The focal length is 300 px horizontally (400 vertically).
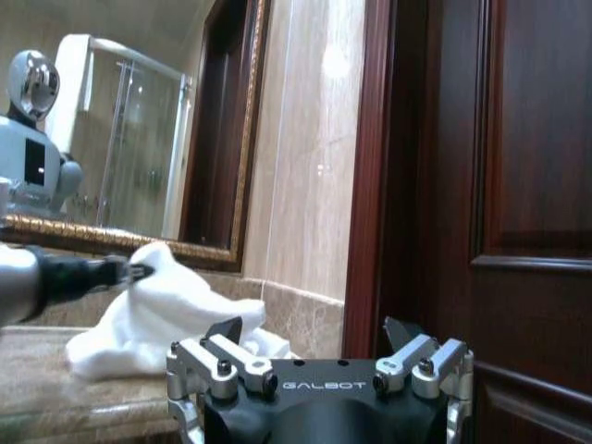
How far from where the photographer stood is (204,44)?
61.30 inches

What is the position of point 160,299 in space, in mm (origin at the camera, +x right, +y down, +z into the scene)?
(-237, 94, 511)

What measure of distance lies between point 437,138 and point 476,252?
189mm

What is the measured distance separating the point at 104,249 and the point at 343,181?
1.855 feet

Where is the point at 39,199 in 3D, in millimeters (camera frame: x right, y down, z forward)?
(-1039, -77, 1193)

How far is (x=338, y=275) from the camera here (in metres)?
0.644

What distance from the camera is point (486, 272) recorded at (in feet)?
1.619

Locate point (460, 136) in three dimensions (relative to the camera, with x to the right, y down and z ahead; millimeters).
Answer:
(304, -126, 570)

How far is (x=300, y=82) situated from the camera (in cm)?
88.3

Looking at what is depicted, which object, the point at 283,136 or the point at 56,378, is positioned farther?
the point at 283,136

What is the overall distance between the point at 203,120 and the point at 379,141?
3.956 feet

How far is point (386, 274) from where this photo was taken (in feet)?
1.915

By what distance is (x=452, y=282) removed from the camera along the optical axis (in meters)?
0.534

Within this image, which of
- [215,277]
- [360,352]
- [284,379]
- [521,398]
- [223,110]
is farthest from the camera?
[223,110]

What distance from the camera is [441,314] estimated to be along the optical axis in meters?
0.541

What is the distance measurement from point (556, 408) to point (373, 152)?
0.401 meters

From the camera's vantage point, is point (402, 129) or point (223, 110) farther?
point (223, 110)

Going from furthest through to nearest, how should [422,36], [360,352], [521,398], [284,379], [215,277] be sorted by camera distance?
[215,277] > [422,36] > [360,352] > [521,398] > [284,379]

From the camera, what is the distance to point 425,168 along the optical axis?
61.4 centimetres

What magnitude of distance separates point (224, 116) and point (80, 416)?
120.4 cm

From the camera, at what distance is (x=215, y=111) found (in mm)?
1500

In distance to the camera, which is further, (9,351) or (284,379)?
(9,351)

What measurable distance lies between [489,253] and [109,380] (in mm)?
630
